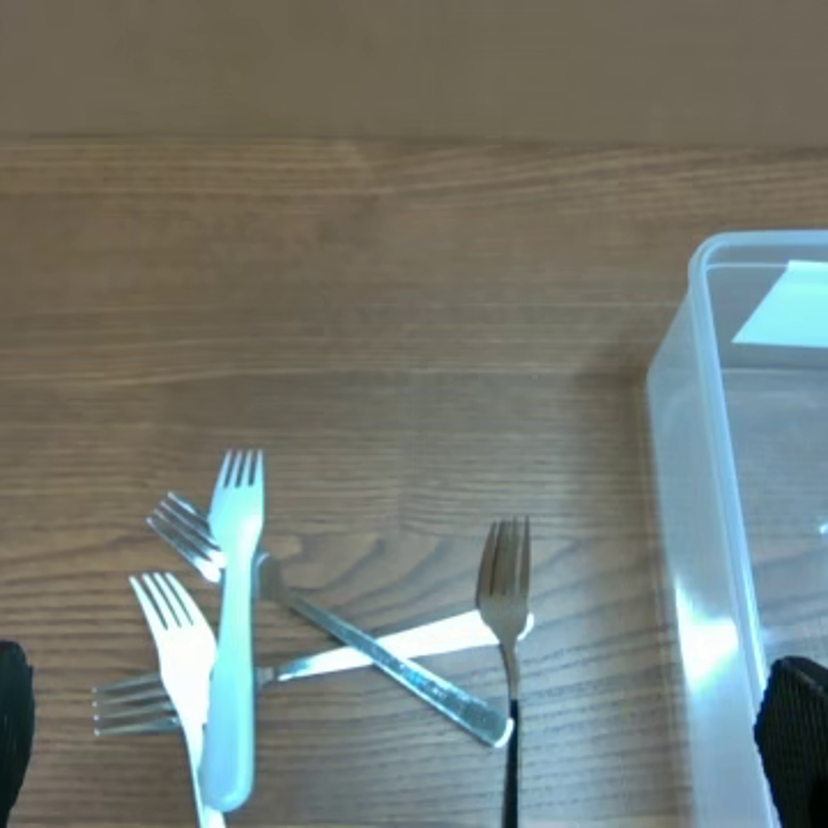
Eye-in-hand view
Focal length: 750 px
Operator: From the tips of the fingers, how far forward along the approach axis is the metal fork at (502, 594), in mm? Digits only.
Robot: 207
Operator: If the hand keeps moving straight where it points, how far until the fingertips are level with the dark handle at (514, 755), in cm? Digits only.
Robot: 15
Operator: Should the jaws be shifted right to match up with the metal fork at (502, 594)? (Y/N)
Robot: Y
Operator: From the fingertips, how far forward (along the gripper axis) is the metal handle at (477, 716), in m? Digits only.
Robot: 0.17
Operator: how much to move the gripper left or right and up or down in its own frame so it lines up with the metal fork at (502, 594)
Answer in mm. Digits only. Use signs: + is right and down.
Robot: [48, 157]
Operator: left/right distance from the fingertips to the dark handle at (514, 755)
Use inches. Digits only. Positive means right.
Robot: 2
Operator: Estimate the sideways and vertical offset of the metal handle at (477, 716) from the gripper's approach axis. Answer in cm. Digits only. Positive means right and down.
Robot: [3, 19]
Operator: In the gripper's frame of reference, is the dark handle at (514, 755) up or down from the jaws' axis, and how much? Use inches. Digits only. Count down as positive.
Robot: 8
